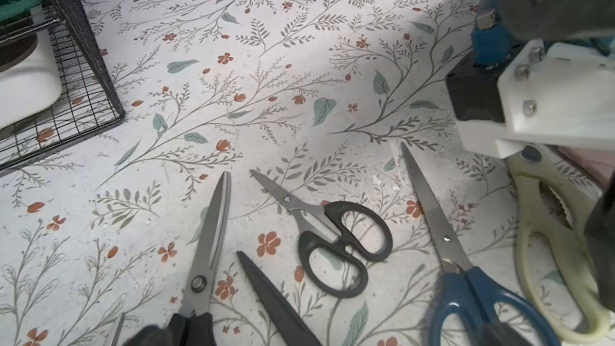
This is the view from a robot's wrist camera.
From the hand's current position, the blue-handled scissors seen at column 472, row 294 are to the right.
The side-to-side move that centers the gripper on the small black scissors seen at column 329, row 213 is 6 millimetres right.
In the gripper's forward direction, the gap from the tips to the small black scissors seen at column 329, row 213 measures 123 millimetres.
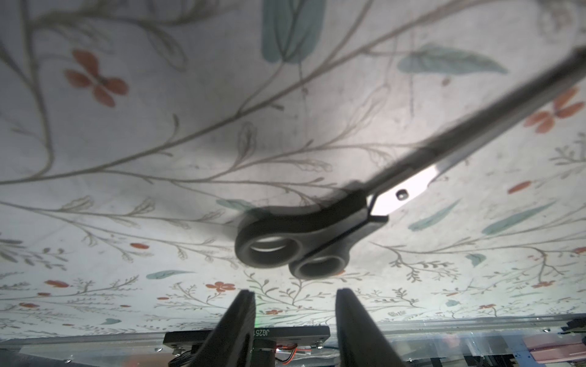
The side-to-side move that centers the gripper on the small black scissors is 8 millimetres right.
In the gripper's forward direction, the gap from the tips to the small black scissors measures 8 millimetres.
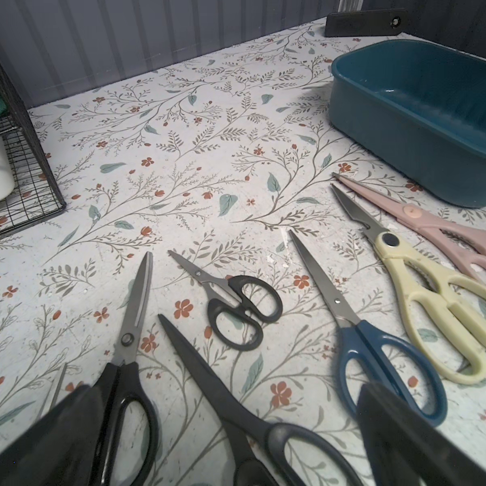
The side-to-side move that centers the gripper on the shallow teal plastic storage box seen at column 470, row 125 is 305 millimetres right.
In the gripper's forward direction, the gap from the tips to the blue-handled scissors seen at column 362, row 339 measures 87 millimetres.
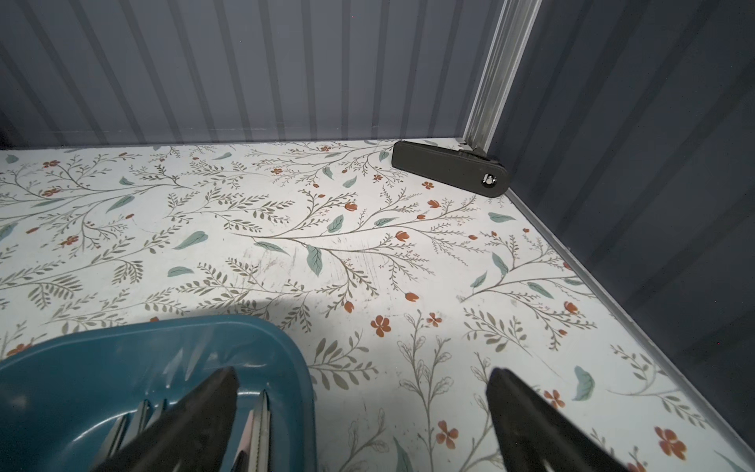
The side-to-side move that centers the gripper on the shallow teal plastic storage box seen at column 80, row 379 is 152 millimetres left.
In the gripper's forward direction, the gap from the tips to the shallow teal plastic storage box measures 28 millimetres.
